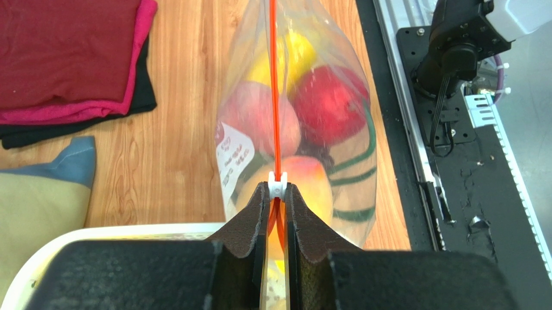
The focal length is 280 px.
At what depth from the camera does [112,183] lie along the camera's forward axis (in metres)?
0.383

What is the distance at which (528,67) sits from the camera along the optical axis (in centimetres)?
42.6

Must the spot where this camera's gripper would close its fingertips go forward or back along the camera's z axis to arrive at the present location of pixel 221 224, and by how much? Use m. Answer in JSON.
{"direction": "forward", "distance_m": 0.131}

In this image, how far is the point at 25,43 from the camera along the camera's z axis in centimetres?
40.0

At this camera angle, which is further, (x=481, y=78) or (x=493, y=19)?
(x=481, y=78)

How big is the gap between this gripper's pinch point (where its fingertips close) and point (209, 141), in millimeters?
272

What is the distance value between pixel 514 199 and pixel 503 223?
3.8 cm

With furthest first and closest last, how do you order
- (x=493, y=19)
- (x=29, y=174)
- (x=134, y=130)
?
(x=134, y=130), (x=29, y=174), (x=493, y=19)

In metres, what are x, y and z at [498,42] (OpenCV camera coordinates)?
(0.227, -0.120, 0.288)

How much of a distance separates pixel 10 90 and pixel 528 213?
0.703 meters

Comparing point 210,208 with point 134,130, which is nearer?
point 210,208

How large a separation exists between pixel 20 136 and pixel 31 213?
0.159m

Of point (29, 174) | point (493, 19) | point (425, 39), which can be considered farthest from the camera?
point (425, 39)

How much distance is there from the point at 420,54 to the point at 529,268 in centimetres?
32.2

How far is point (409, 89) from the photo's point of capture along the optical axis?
41.6cm

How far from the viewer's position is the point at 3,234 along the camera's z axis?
27.6 centimetres

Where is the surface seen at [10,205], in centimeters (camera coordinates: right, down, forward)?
(-27.8, 5.0, 28.6)

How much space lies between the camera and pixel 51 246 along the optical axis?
0.905 ft

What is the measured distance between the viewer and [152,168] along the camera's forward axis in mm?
389

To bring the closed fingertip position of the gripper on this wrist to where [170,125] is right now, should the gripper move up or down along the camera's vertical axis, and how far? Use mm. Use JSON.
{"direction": "up", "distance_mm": 67}

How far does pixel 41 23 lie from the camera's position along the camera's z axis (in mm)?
409

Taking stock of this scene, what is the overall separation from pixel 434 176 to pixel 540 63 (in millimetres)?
260

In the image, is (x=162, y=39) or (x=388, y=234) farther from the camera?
(x=162, y=39)

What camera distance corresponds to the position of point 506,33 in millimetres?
276

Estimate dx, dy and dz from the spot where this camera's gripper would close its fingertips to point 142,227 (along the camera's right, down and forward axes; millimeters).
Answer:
(-137, 51, 132)

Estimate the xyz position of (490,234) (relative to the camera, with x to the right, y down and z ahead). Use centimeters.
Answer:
(26.9, 9.9, 35.3)

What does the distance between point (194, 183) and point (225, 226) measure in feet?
1.013
